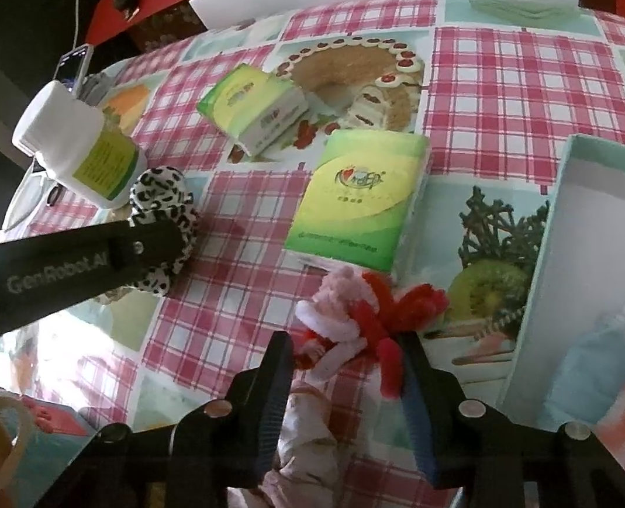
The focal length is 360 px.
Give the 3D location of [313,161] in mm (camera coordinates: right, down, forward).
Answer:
(0, -49, 186)

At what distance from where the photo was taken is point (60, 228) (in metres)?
0.268

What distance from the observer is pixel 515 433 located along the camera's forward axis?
0.062m

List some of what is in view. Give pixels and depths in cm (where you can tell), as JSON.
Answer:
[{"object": "pale pink scrunchie", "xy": [299, 495], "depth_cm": 9.7}, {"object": "red-and-pink plush tie", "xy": [368, 311]}, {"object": "light teal box", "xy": [561, 208]}, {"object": "pale blue cloth", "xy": [591, 360], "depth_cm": 8.3}]

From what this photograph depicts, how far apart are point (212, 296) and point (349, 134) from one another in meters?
0.102

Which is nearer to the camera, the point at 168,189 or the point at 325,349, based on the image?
the point at 325,349

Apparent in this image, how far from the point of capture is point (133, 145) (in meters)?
0.231

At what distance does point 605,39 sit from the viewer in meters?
0.144

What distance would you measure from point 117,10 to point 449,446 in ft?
1.959

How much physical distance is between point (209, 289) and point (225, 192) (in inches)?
2.34

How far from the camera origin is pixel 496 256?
5.18 inches

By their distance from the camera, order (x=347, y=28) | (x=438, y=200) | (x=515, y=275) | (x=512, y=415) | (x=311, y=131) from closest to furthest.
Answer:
(x=512, y=415) → (x=515, y=275) → (x=438, y=200) → (x=311, y=131) → (x=347, y=28)

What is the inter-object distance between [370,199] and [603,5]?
0.345 meters

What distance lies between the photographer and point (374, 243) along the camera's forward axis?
13.0cm

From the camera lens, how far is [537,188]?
134 mm

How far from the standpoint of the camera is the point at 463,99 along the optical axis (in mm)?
168

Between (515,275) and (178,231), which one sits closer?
(515,275)

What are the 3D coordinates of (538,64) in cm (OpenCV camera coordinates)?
(13.0, -11.1, 15.7)
